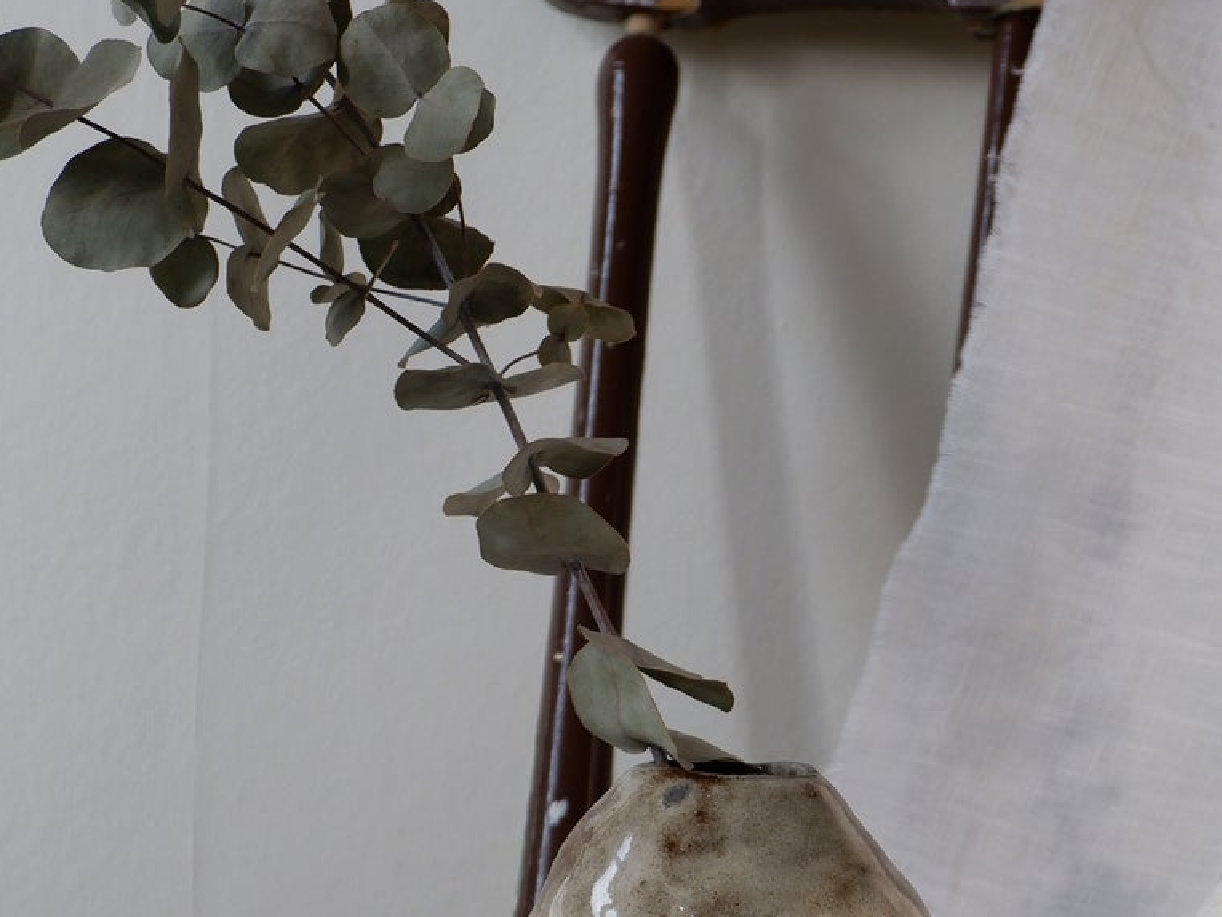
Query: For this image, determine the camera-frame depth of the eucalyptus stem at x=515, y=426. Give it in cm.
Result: 86.1
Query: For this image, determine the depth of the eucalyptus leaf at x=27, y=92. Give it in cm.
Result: 86.3
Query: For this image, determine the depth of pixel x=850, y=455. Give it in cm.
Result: 132.3
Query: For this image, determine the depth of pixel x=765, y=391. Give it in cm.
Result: 131.9
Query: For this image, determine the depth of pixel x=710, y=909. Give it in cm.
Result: 84.3
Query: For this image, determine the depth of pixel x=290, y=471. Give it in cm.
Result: 133.7
